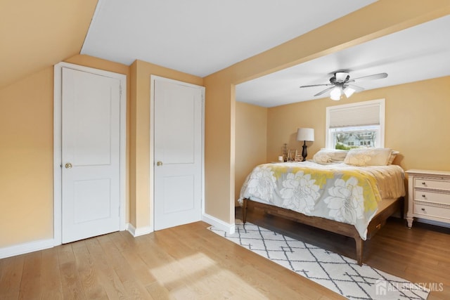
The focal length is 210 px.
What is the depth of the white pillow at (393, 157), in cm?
349.8
